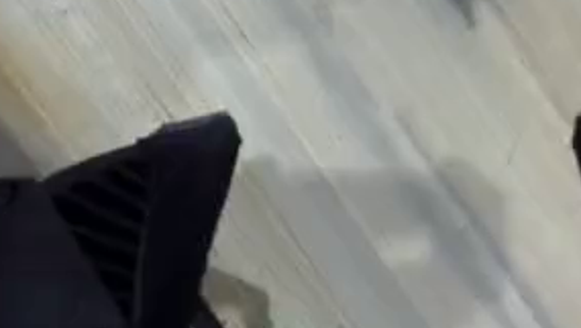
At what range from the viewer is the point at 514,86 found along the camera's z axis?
0.46m

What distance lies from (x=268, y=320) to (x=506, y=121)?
0.621ft

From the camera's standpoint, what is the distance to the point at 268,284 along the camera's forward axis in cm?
45.9

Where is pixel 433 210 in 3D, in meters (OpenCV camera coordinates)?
(0.088, 0.029, 0.460)

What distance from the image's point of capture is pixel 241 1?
44.3cm

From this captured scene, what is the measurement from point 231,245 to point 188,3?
145 millimetres

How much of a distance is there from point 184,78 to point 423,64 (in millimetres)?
143

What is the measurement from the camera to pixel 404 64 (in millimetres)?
451

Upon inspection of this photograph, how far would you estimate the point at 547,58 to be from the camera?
455 millimetres

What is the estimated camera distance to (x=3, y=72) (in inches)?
17.34

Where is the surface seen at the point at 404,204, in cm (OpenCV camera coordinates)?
(7.0, 2.5, 45.9)

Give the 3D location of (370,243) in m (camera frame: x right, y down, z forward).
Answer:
(0.049, 0.048, 0.460)

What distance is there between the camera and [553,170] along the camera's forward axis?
18.15 inches

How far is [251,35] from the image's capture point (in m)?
0.45

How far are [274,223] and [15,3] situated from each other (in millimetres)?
192

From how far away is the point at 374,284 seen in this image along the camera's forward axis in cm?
46.3

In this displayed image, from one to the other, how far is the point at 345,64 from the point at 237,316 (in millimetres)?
162

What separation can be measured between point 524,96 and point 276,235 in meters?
0.18
